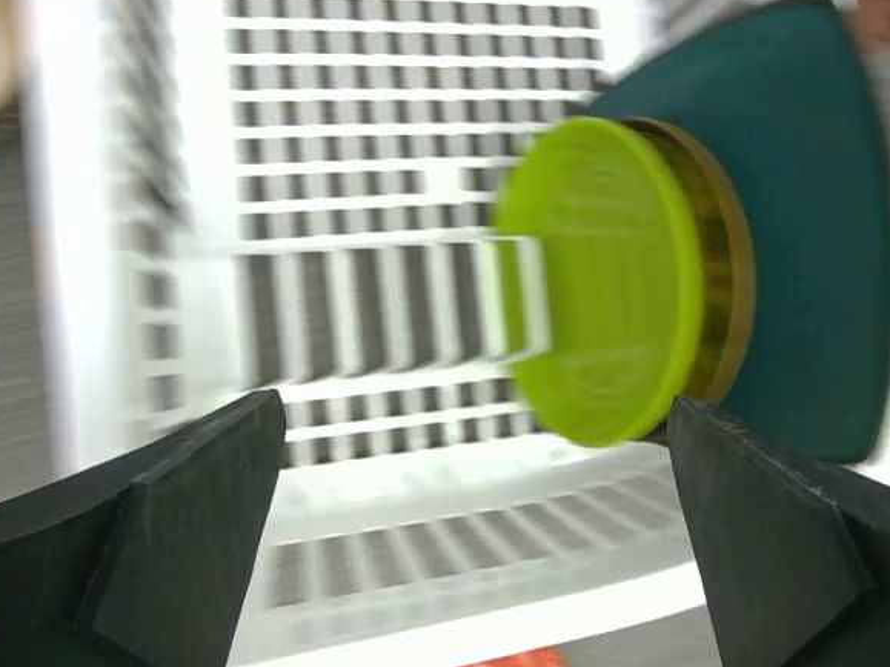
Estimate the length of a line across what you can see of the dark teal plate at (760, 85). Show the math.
True size ≈ 16.9 cm
Edge pixels: (699, 34), (880, 421)
Apparent size = √((880 - 699)² + (421 - 34)²) = 427 px
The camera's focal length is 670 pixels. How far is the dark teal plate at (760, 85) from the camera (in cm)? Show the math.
Depth = focal length × true size / apparent size = 670 × 16.9 / 427 = 26.5 cm
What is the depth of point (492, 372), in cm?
37.4
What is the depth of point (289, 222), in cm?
35.0
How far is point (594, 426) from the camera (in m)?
0.30
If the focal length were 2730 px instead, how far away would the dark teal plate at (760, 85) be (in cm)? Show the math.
Depth = focal length × true size / apparent size = 2730 × 16.9 / 427 = 108.0 cm
